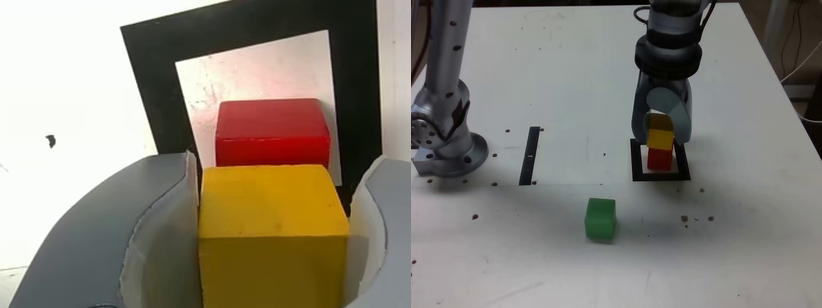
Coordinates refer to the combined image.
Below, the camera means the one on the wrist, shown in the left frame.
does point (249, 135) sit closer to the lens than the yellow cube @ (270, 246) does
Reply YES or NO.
NO
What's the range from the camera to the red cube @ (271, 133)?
About 16.5 cm
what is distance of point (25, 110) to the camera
About 20.8 cm
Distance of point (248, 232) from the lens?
About 11.8 cm
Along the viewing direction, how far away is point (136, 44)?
About 19.2 cm
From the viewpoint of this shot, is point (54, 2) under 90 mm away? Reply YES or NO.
NO
